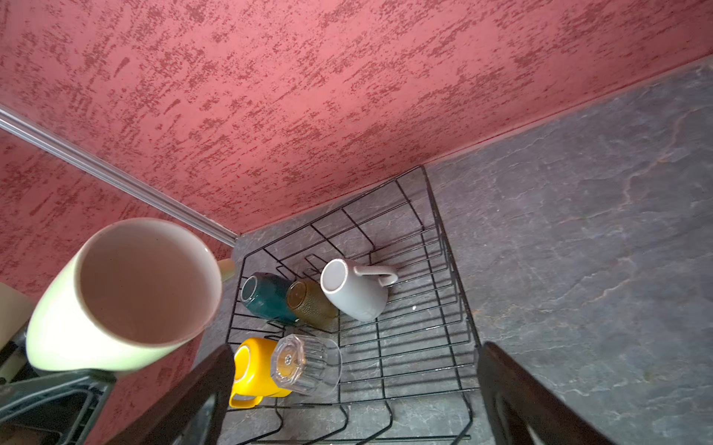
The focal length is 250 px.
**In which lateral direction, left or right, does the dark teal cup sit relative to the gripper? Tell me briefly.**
Easy: left.

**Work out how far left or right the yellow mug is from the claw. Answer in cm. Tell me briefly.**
Approximately 15.7 cm to the left.

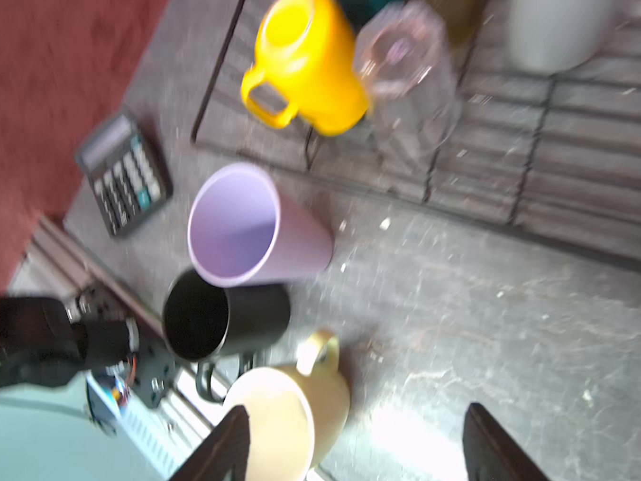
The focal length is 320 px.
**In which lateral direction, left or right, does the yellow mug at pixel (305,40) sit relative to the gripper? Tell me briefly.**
Easy: left.

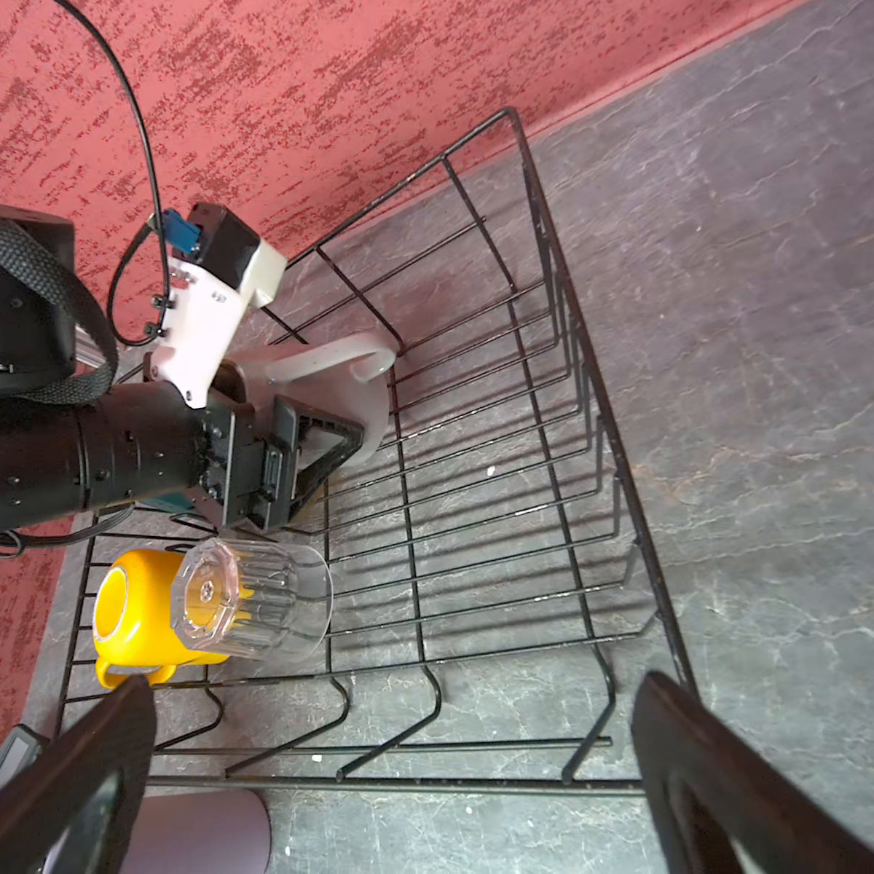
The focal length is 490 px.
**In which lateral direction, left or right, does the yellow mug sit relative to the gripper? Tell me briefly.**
Easy: left.

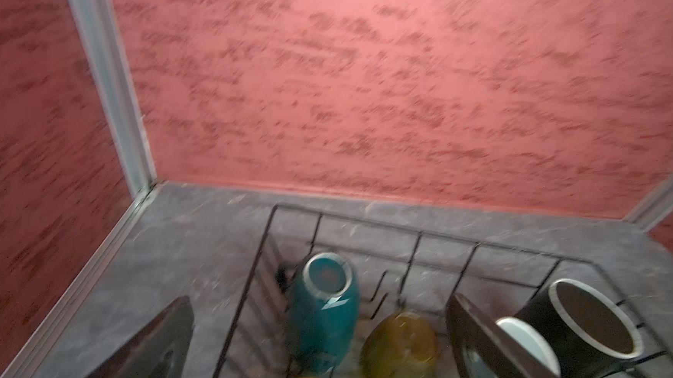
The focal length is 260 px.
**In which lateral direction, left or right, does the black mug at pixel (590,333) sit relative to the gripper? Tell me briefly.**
Easy: right.

